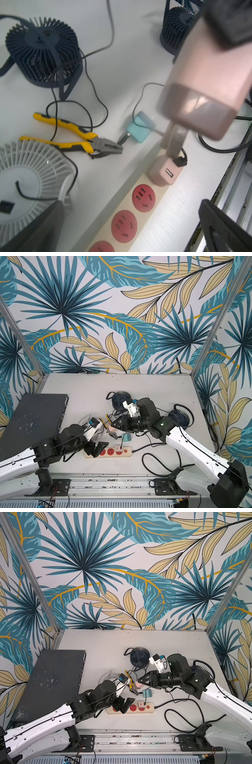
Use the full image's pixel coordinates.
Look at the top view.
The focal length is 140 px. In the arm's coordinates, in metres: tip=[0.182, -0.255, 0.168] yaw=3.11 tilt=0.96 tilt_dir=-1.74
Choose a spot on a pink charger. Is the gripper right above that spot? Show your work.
Pink charger: at (164, 173)
Going straight down, the gripper lands at: (112, 204)
Offset right in the image ≈ 0.062 m
Offset up in the image ≈ 0.035 m
Image right, in the arm's axes = (cos(yaw), sin(yaw)) = (cos(3.11), sin(3.11)) = (-1.000, 0.032)
Image up, in the arm's axes = (-sin(yaw), cos(yaw)) = (-0.032, -1.000)
Move = offset right * image right + offset up * image up = 0.062 * (-1.000, 0.032) + 0.035 * (-0.032, -1.000) = (-0.063, -0.033) m
Target = tip + move = (0.182, -0.255) + (-0.063, -0.033) = (0.119, -0.288) m
Distance to move = sqrt((-0.063)^2 + (-0.033)^2) = 0.071 m
Lined up (within 0.02 m)? 0.071 >= 0.02, so no
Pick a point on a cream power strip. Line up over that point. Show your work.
Cream power strip: at (150, 192)
Going straight down, the gripper lands at: (112, 204)
Offset right in the image ≈ 0.057 m
Offset up in the image ≈ 0.015 m
Image right, in the arm's axes = (cos(yaw), sin(yaw)) = (cos(3.11), sin(3.11)) = (-1.000, 0.032)
Image up, in the arm's axes = (-sin(yaw), cos(yaw)) = (-0.032, -1.000)
Move = offset right * image right + offset up * image up = 0.057 * (-1.000, 0.032) + 0.015 * (-0.032, -1.000) = (-0.057, -0.013) m
Target = tip + move = (0.182, -0.255) + (-0.057, -0.013) = (0.125, -0.268) m
Distance to move = sqrt((-0.057)^2 + (-0.013)^2) = 0.058 m
Already lined up (within 0.02 m)? 0.058 >= 0.02, so no
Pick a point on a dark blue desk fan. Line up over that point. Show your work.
Dark blue desk fan: at (43, 50)
Going straight down, the gripper lands at: (112, 204)
Offset right in the image ≈ -0.144 m
Offset up in the image ≈ 0.233 m
Image right, in the arm's axes = (cos(yaw), sin(yaw)) = (cos(3.11), sin(3.11)) = (-1.000, 0.032)
Image up, in the arm's axes = (-sin(yaw), cos(yaw)) = (-0.032, -1.000)
Move = offset right * image right + offset up * image up = -0.144 * (-1.000, 0.032) + 0.233 * (-0.032, -1.000) = (0.137, -0.238) m
Target = tip + move = (0.182, -0.255) + (0.137, -0.238) = (0.319, -0.493) m
Distance to move = sqrt(0.137^2 + (-0.238)^2) = 0.275 m
Already lined up (within 0.02 m)? 0.275 >= 0.02, so no
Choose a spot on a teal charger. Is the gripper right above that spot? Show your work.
Teal charger: at (140, 128)
Going straight down, the gripper lands at: (112, 204)
Offset right in the image ≈ 0.043 m
Offset up in the image ≈ 0.117 m
Image right, in the arm's axes = (cos(yaw), sin(yaw)) = (cos(3.11), sin(3.11)) = (-1.000, 0.032)
Image up, in the arm's axes = (-sin(yaw), cos(yaw)) = (-0.032, -1.000)
Move = offset right * image right + offset up * image up = 0.043 * (-1.000, 0.032) + 0.117 * (-0.032, -1.000) = (-0.047, -0.116) m
Target = tip + move = (0.182, -0.255) + (-0.047, -0.116) = (0.135, -0.371) m
Distance to move = sqrt((-0.047)^2 + (-0.116)^2) = 0.125 m
Lined up (within 0.02 m)? 0.125 >= 0.02, so no
